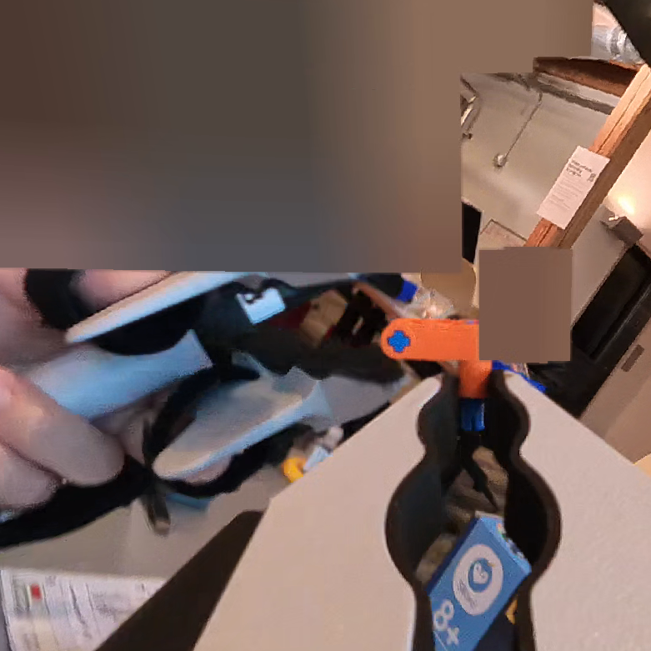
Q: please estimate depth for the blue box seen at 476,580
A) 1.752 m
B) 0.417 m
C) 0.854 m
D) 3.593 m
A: B)
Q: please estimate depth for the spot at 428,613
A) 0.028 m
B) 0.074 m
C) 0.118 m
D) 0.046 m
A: B)
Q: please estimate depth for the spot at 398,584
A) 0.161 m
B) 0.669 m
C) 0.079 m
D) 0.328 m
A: C)
